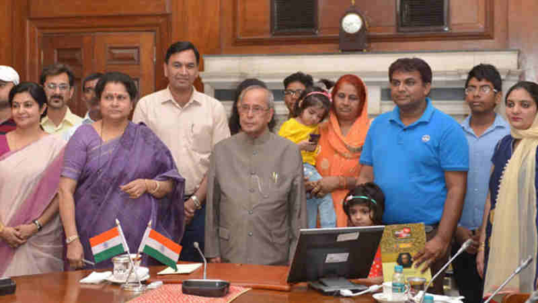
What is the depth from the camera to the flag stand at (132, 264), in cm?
225.2
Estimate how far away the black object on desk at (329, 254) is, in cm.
224.8
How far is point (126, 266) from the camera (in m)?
2.34
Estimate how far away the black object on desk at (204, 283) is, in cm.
215.8
